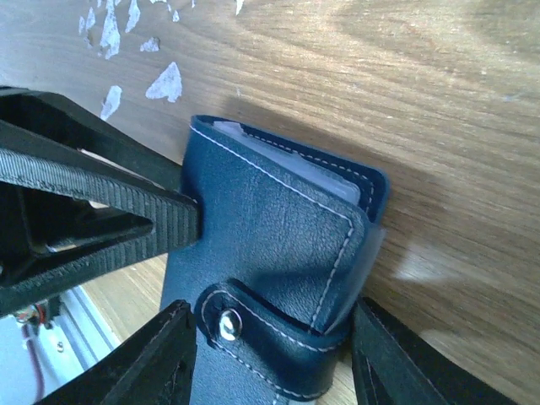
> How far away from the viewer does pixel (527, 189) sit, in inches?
Looks like 2.7 inches.
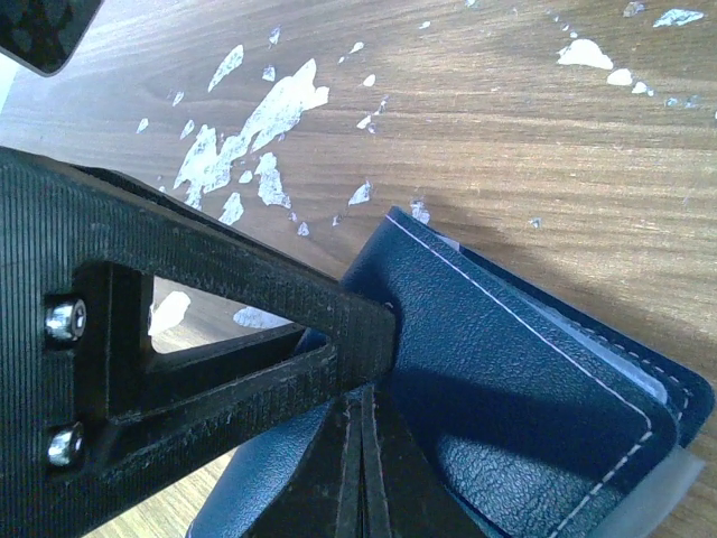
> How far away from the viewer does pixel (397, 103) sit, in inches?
Looks like 5.5 inches.
